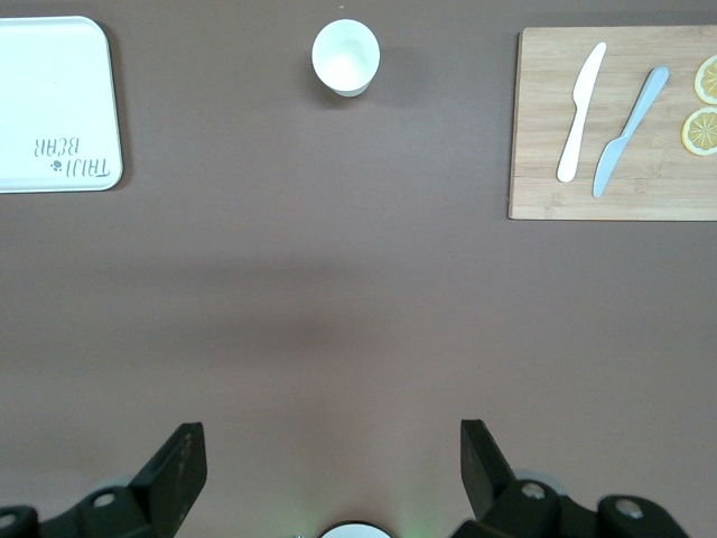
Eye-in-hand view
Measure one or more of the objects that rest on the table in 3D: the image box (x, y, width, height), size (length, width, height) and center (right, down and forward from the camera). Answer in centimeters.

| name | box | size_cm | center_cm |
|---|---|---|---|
| white cup | [311, 19, 69, 79] | [7.4, 7.4, 8.1] | [-1.2, -24.8, 52.6] |

